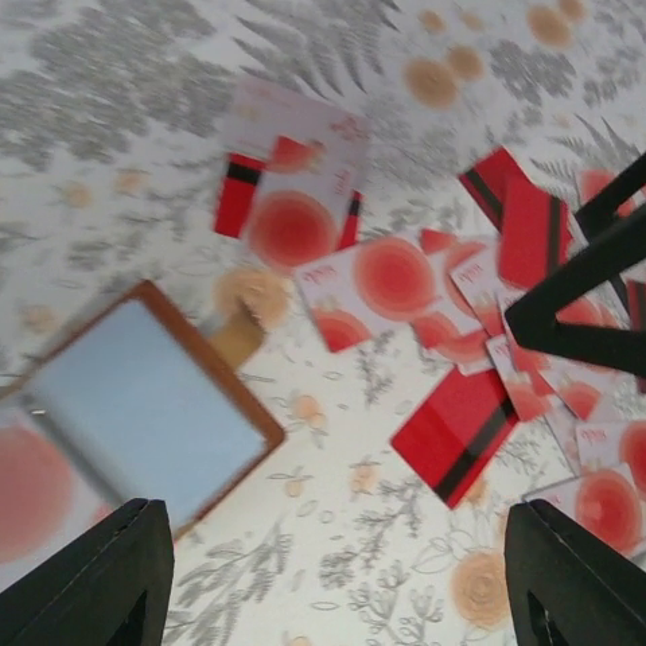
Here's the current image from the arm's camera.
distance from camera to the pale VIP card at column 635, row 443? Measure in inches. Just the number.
15.0

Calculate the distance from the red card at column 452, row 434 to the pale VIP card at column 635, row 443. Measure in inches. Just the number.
5.4

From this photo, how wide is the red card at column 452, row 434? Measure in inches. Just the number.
2.0

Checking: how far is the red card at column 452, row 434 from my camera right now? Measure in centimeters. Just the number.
33.8

